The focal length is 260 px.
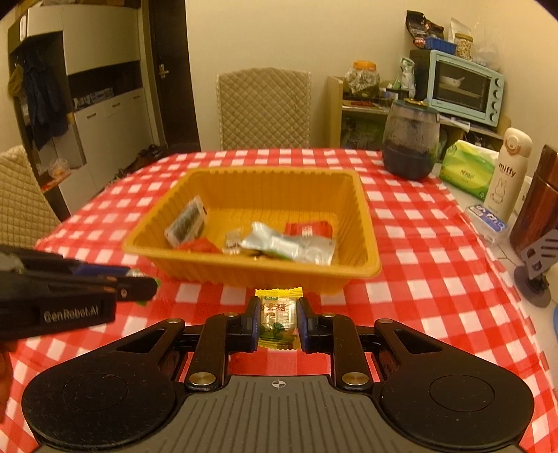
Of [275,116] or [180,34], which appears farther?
[180,34]

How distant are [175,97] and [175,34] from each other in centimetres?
83.7

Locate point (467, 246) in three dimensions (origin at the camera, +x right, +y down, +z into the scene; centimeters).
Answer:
(29.1, 0.8, 32.5)

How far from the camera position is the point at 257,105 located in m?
1.072

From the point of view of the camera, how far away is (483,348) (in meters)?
0.203

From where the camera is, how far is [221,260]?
237mm

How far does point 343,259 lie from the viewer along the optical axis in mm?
309

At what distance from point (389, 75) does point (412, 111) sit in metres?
0.957

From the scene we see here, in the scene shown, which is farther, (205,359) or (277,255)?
(277,255)

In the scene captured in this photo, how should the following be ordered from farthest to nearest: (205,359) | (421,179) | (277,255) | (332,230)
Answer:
(421,179), (332,230), (277,255), (205,359)

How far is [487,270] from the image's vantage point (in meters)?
0.286

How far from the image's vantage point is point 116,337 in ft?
0.779

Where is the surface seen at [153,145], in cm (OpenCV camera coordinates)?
(-153.1, -116.3, 277.8)

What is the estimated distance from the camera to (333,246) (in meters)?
0.307

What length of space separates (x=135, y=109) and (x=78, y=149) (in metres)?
1.014

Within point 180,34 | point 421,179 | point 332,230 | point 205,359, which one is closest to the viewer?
point 205,359

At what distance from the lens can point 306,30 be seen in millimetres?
998

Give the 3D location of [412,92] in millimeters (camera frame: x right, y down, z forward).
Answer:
(638, -710, 980)

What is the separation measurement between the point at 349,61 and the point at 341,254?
4.068 ft

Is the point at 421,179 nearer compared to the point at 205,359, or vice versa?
the point at 205,359

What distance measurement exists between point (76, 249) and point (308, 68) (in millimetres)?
1288

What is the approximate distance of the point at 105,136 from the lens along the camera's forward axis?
196.6 centimetres

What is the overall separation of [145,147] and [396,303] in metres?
3.222
